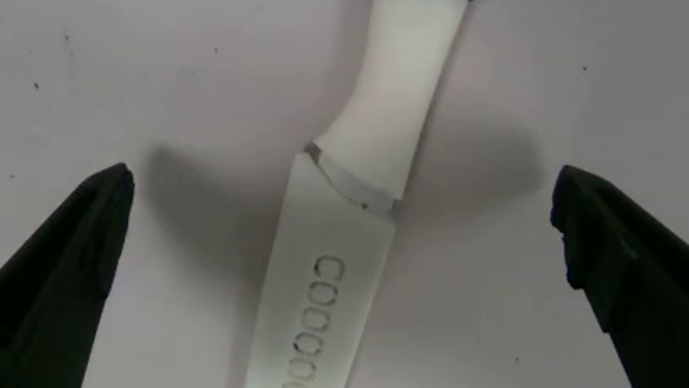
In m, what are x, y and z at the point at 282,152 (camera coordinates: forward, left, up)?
(0.120, 0.014, 0.009)

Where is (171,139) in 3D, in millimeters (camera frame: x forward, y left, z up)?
(119, 38, 12)

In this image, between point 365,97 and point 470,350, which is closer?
point 365,97

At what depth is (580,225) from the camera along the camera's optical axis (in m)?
0.111

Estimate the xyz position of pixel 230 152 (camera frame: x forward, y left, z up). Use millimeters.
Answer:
(120, 25, 9)

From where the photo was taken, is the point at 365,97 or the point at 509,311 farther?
the point at 509,311

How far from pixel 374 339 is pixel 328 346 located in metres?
0.012

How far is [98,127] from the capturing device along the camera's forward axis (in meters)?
0.117

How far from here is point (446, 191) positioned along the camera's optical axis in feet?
0.409

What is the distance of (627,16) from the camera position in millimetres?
117

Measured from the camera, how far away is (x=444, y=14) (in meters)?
0.109

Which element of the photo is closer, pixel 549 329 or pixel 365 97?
pixel 365 97

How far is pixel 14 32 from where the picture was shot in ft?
0.365

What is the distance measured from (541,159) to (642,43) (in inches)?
1.22

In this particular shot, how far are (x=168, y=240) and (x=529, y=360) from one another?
0.092 meters

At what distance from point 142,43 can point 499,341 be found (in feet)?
0.350

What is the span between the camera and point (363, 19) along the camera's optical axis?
11.4 centimetres

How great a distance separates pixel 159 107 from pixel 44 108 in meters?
0.025

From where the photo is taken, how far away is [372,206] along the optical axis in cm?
12.1

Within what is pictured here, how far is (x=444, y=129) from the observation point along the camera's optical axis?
0.121 metres

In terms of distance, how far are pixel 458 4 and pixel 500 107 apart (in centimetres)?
2.4
